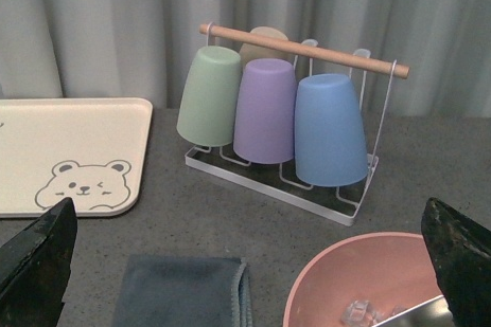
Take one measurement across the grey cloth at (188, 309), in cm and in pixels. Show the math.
True span ≈ 12.2 cm
Endpoints: (115, 309), (250, 309)
Apparent span = 250 − 115 = 135 px
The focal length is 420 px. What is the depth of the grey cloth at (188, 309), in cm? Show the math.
Distance = focal length × true span / apparent span = 420 × 12.2 / 135 = 38.0 cm
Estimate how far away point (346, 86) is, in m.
0.426
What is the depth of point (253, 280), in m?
0.413
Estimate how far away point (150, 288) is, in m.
0.392
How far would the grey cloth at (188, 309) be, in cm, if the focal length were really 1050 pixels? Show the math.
Distance = focal length × true span / apparent span = 1050 × 12.2 / 135 = 94.9 cm
